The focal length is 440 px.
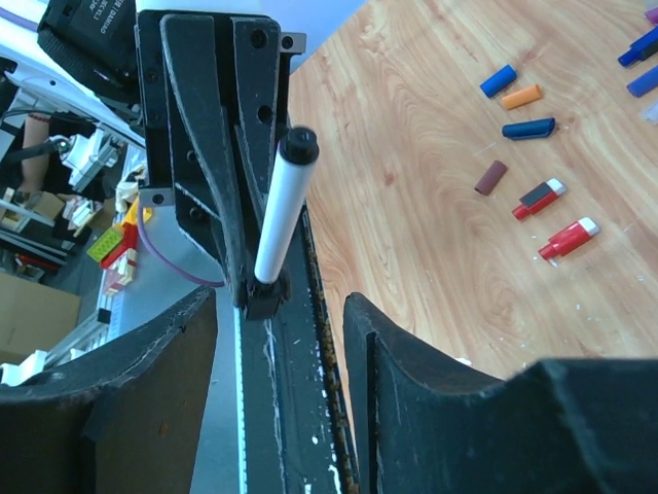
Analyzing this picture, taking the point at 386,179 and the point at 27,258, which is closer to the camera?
the point at 386,179

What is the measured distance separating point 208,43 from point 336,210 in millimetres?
353

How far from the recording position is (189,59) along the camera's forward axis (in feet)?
0.588

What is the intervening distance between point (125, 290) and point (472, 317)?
0.708 m

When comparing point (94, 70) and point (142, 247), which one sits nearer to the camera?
point (94, 70)

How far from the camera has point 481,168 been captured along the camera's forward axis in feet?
1.361

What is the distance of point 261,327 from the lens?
528 millimetres

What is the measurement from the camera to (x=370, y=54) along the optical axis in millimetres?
608

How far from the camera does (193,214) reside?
22.1 cm

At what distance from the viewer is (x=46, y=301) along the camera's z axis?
330.9 cm

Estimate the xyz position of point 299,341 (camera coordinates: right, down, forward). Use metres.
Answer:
(-0.033, 0.103, 0.481)

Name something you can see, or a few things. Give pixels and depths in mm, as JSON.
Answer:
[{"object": "light blue cap", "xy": [497, 79], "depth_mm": 427}, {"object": "orange cap", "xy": [521, 99], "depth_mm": 407}, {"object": "brown cap", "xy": [489, 178], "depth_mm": 394}, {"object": "pen caps", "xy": [527, 130], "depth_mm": 388}]

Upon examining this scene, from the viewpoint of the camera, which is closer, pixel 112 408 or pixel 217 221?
pixel 112 408

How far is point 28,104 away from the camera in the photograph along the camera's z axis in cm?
72.7

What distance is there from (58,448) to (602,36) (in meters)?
0.471

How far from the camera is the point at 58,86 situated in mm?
441

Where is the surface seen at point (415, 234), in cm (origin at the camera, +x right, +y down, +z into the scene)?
(8.3, -1.2, 43.5)

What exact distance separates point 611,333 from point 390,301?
0.584 feet
